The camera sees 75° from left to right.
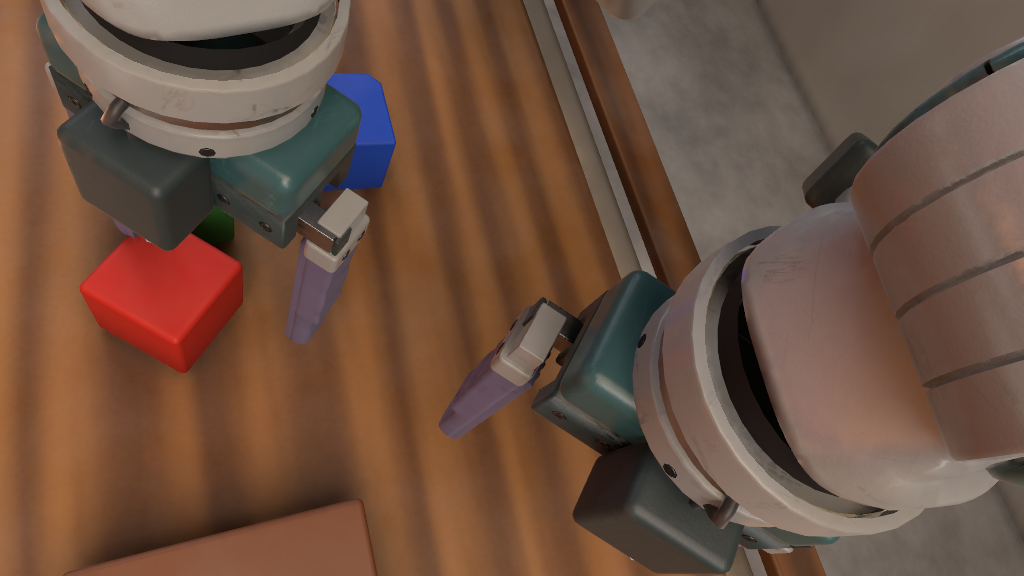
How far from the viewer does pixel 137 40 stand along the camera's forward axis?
0.14 meters

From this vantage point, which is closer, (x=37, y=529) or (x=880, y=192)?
(x=880, y=192)

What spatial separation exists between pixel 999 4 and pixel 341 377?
6.571 feet

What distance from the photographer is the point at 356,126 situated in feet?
0.67

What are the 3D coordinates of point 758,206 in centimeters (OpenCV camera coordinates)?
(71.9, -23.8, 193.8)

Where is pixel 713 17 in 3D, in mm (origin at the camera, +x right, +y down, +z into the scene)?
(676, -908, 2230)

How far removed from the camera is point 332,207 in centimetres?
21.7

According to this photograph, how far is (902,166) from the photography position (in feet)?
0.32

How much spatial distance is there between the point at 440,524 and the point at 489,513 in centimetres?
2.8

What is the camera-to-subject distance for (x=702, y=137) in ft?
6.47

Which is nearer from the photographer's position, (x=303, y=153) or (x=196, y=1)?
(x=196, y=1)

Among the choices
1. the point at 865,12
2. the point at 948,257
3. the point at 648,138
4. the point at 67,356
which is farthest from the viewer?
the point at 865,12

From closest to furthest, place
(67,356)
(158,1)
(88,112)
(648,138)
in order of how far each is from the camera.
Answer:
(158,1), (88,112), (67,356), (648,138)

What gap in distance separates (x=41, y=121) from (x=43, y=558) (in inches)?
9.04

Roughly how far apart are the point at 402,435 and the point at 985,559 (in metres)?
1.95

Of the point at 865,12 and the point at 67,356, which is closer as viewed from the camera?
the point at 67,356

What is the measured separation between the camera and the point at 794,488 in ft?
0.45

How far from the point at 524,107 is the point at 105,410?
0.33 metres

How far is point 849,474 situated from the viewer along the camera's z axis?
0.391 ft

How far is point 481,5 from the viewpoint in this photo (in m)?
0.52

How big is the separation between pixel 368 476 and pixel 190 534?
8.6 cm

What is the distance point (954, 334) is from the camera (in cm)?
9.1

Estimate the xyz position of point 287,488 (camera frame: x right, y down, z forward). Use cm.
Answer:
(-11.3, 10.1, 33.5)
